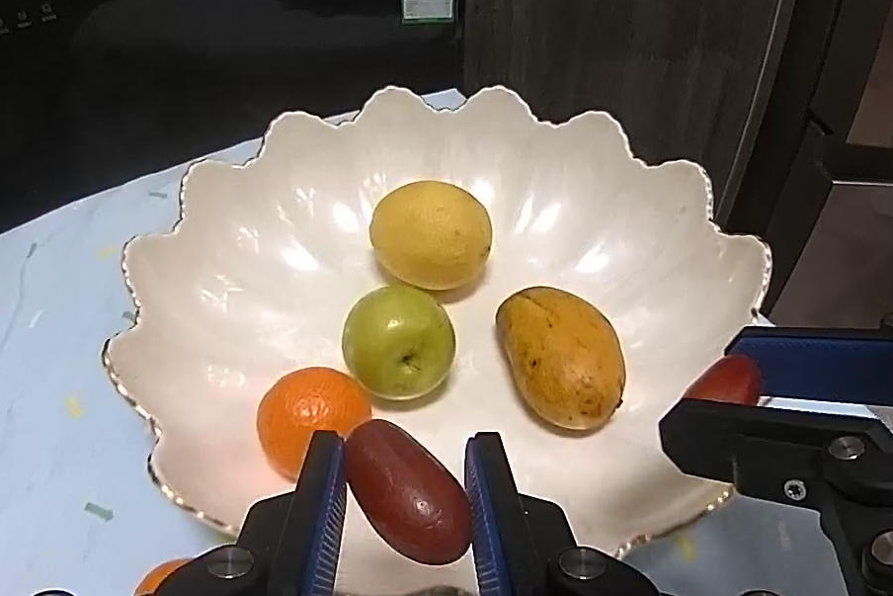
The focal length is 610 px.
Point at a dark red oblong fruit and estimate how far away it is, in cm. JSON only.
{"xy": [408, 504], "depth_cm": 10.6}
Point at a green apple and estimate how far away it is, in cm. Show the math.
Location: (398, 341)
Endpoints: (398, 284), (398, 401)
Apparent size = 401 − 284 = 117 px
True size ≈ 4.9 cm
Depth = focal length × true size / apparent size = 610 × 4.9 / 117 = 25.5 cm
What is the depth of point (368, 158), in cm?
34.0
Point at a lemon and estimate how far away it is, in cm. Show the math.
Location: (430, 234)
Endpoints: (370, 221), (490, 249)
Apparent size = √((490 − 370)² + (249 − 221)²) = 123 px
True size ≈ 5.9 cm
Depth = focal length × true size / apparent size = 610 × 5.9 / 123 = 29.3 cm
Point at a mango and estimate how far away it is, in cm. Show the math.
Location: (561, 356)
Endpoints: (511, 376), (620, 340)
Apparent size = √((620 − 511)² + (376 − 340)²) = 115 px
True size ≈ 4.9 cm
Depth = focal length × true size / apparent size = 610 × 4.9 / 115 = 26.0 cm
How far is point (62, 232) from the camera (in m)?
0.37
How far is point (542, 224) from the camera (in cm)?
33.1
